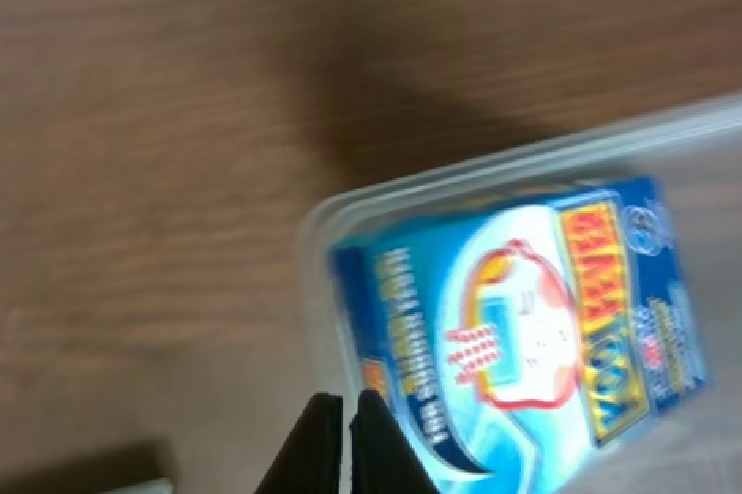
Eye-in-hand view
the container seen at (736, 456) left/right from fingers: 204 mm right
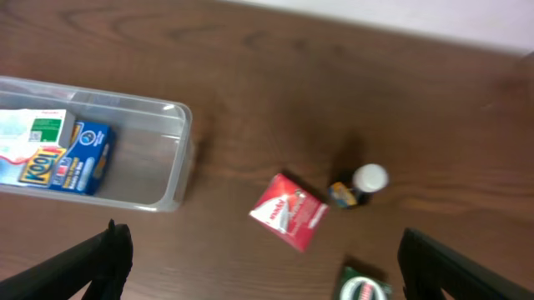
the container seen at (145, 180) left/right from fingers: 174 mm left
